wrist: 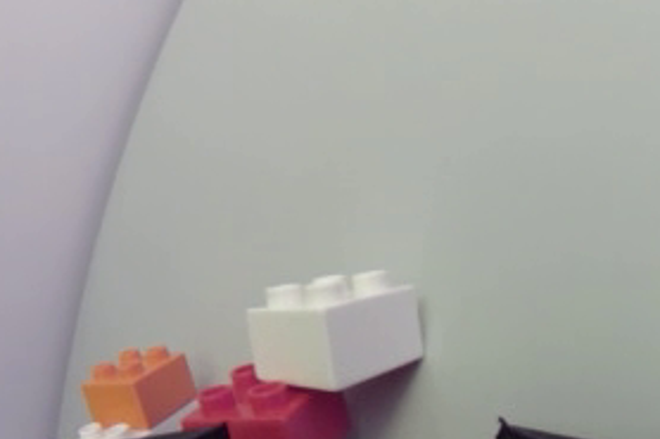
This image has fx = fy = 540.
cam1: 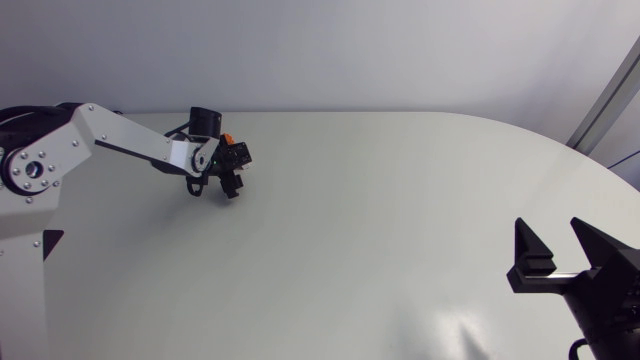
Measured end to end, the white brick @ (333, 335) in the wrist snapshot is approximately 43 millimeters.
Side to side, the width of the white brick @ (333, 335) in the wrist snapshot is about 27 millimeters.
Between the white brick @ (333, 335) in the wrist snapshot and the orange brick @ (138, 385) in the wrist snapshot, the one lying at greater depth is the orange brick.
